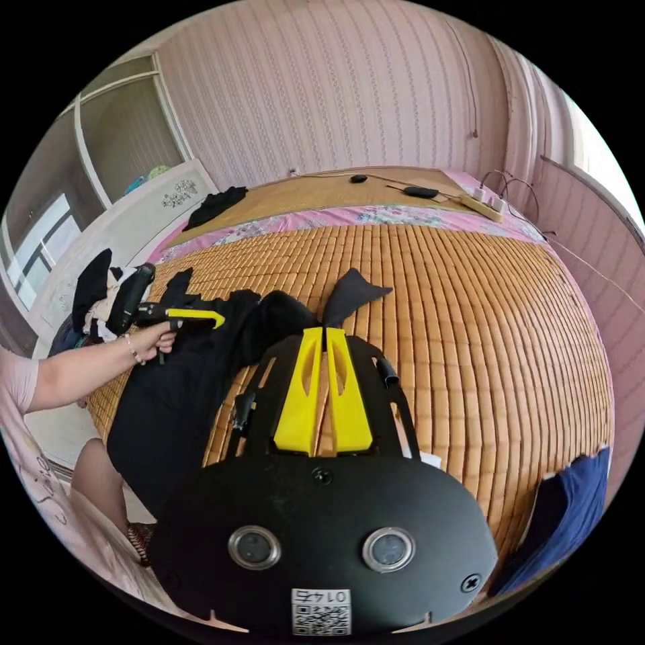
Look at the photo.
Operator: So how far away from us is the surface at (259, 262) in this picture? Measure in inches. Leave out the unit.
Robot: 18.9
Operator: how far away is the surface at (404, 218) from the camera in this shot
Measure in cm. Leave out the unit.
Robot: 48.9
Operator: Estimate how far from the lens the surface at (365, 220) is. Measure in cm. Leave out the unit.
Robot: 51.4
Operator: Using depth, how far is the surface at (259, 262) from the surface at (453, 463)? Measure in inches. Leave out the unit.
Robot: 22.6
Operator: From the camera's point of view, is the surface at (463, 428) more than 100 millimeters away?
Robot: yes
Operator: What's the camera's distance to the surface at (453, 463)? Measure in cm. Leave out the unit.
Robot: 15.6
